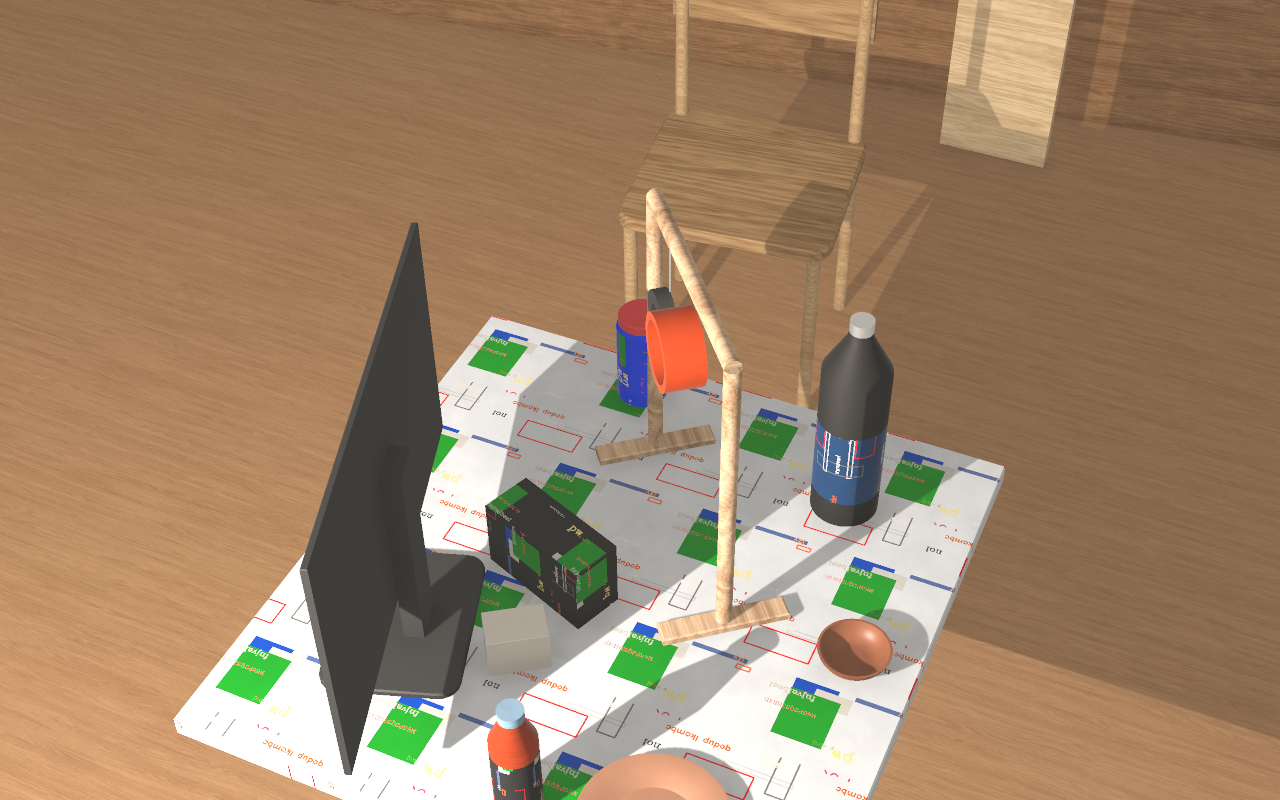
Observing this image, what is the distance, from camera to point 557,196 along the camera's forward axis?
13.905 ft

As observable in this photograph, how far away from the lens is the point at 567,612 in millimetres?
2066

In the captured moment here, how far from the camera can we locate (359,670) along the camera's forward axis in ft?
6.032

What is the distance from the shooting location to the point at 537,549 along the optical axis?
204.0 centimetres

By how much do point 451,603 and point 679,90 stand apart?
182.2cm

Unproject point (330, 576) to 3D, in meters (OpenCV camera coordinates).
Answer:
(-0.307, 0.175, 1.691)

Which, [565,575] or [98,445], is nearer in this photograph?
[565,575]

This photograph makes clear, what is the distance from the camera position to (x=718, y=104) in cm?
453.0

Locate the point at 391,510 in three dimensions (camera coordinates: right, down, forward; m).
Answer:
(-0.277, 0.123, 1.898)

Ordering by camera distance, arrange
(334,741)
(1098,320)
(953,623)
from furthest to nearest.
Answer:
1. (1098,320)
2. (953,623)
3. (334,741)

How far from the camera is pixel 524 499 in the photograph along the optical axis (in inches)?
82.34

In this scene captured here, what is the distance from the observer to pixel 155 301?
395.6 cm

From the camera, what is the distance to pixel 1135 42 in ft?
13.999

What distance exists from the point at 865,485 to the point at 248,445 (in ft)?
6.031

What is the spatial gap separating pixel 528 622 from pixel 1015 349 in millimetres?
2082

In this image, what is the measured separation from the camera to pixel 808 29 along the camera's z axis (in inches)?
136.20

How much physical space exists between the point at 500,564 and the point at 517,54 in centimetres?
283.5

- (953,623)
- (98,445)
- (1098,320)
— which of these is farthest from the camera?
(1098,320)

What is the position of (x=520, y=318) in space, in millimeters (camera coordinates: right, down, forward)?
(-273, -186, 3899)

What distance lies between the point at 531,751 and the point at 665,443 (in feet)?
1.954

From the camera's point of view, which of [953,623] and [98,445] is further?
[98,445]

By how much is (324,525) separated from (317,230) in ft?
8.502
